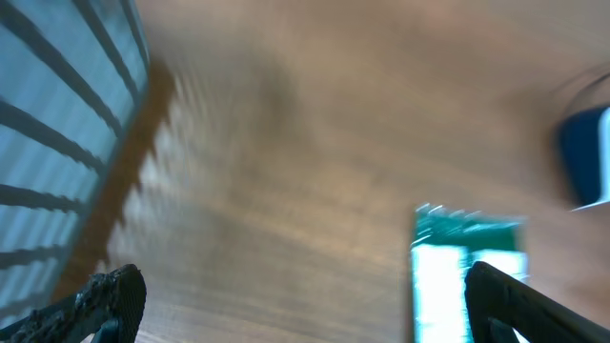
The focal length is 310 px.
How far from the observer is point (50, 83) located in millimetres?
164

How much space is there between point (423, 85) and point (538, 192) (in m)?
0.200

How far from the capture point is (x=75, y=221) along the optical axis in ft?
0.842

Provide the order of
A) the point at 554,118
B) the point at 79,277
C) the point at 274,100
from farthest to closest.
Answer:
the point at 554,118 → the point at 274,100 → the point at 79,277

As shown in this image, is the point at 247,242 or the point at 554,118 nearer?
the point at 247,242

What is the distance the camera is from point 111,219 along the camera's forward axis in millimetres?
292

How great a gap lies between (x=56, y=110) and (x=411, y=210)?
325 mm

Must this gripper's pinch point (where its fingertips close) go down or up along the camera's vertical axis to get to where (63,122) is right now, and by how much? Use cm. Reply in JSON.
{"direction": "up", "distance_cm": 6.4}

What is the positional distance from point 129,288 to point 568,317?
105 millimetres

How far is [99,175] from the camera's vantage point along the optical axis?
0.271 meters

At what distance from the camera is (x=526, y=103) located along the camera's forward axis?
0.418 meters

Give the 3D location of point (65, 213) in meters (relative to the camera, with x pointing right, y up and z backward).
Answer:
(-0.181, -0.031, -0.230)

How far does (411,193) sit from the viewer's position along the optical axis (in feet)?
1.166

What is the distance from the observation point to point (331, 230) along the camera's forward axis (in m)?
0.329

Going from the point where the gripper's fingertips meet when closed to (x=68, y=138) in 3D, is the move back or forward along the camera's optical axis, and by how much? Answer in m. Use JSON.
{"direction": "forward", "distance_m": 0.103}

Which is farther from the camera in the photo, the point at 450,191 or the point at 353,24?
the point at 353,24

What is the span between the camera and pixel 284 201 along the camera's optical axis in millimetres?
326

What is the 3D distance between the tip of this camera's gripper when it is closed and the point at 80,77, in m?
0.190

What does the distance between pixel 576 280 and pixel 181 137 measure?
0.490m

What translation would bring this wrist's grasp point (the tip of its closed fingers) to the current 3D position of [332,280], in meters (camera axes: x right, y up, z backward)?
(0.028, -0.078, -0.222)

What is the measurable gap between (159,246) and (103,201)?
69mm

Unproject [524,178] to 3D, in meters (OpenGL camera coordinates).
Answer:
(0.278, -0.008, -0.390)

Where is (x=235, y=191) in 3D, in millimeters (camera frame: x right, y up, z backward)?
(-72, -19, -319)

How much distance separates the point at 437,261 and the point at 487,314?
0.286m

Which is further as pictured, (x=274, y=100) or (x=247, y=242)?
(x=274, y=100)

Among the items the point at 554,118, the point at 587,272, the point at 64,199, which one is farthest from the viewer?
the point at 554,118

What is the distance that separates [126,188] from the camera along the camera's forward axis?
0.300 m
